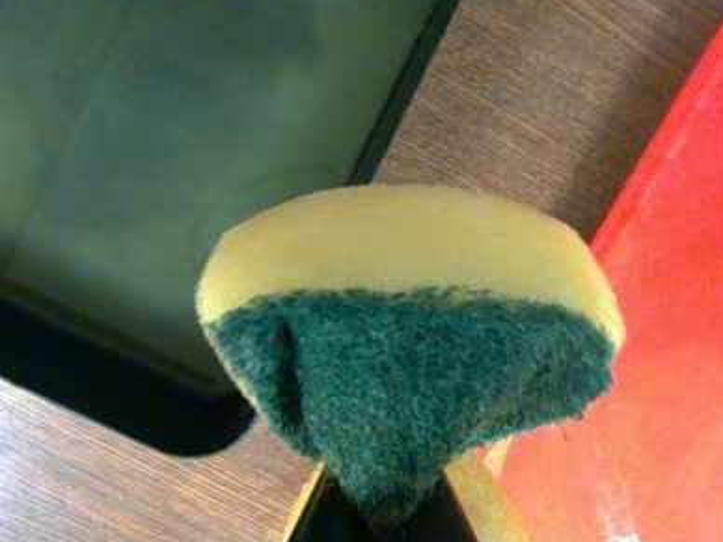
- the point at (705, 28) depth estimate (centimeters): 21.7
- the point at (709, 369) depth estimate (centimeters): 23.7
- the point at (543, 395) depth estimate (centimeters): 7.6
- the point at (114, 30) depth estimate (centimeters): 22.2
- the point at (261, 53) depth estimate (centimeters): 22.1
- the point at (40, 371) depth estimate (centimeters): 21.4
